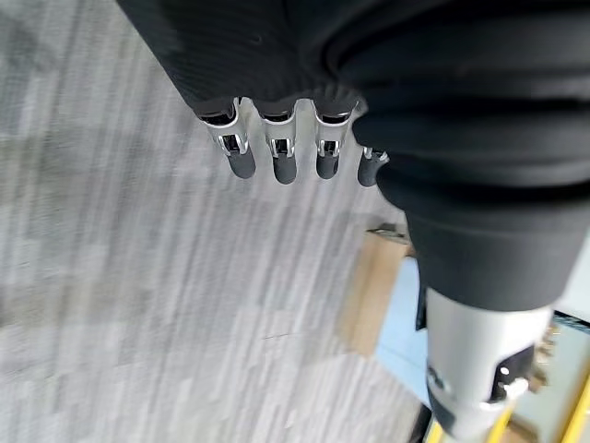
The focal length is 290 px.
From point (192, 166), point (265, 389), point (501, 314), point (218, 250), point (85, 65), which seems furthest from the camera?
point (265, 389)

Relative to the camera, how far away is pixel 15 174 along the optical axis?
429 millimetres

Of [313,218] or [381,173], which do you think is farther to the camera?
[313,218]

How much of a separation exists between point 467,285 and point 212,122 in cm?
12.0

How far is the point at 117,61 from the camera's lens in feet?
1.52

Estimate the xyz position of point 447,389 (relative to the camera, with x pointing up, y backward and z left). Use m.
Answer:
(-0.046, -0.087, -0.044)

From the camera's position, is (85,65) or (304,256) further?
(304,256)

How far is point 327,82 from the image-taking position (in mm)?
75

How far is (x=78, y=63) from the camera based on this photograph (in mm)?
436

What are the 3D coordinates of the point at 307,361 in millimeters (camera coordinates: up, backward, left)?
(-441, -1034, -21)

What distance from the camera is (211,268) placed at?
0.69 meters

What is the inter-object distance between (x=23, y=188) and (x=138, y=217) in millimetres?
164

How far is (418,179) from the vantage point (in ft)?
0.21

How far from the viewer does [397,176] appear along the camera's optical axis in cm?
6.9

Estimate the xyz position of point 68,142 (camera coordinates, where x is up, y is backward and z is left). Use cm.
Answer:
(15.1, -45.7, 36.7)

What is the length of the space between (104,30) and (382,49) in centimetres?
57.9

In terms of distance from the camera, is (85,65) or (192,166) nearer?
(85,65)

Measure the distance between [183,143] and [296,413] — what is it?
1011 millimetres

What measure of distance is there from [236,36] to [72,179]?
0.55 m

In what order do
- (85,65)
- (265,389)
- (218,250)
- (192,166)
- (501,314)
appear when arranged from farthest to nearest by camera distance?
1. (265,389)
2. (218,250)
3. (192,166)
4. (85,65)
5. (501,314)

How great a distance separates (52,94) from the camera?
1.406 feet

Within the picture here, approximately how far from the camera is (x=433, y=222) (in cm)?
6.3

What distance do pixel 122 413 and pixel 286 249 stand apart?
538mm
